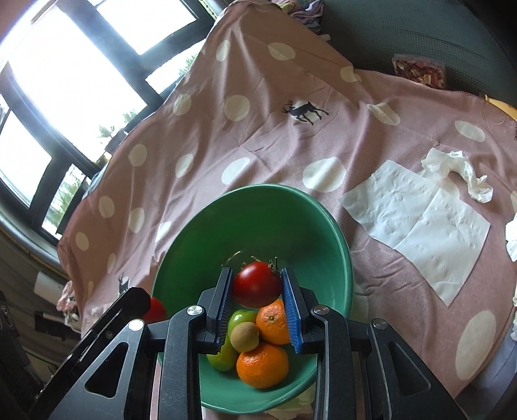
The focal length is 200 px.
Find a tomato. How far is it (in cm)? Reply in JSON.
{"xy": [257, 288], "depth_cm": 10.8}
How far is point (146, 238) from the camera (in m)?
0.427
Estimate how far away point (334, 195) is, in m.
0.234
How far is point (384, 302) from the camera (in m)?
0.138
